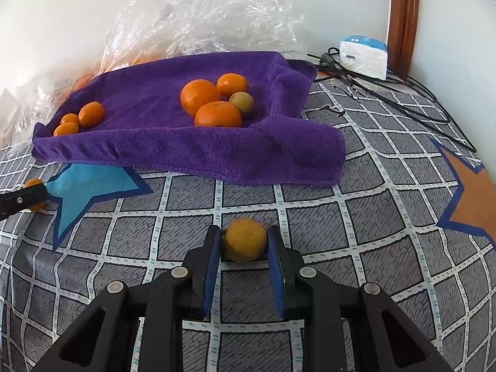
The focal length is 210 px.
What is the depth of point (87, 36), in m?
0.340
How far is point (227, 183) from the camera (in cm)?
16.0
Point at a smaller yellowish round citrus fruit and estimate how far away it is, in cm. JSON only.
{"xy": [245, 244], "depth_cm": 10.8}
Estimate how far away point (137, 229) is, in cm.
13.7
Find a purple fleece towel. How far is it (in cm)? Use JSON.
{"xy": [177, 146], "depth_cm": 15.6}
